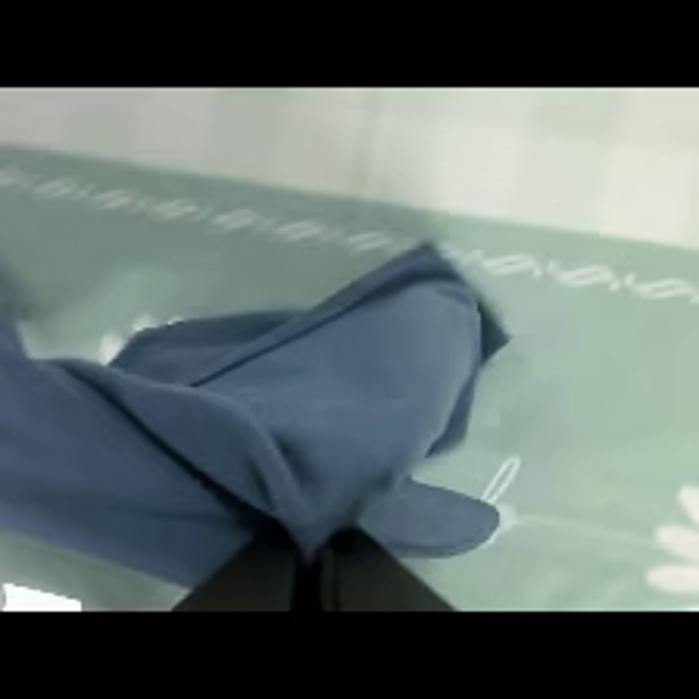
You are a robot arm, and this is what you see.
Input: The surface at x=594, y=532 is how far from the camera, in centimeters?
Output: 35.7
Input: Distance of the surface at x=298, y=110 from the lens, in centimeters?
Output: 36.2
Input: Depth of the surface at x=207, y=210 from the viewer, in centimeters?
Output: 37.5
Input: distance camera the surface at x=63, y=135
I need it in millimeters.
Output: 387
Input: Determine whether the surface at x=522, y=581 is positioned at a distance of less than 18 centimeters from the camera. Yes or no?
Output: no
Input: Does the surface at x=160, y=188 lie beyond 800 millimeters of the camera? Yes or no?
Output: no
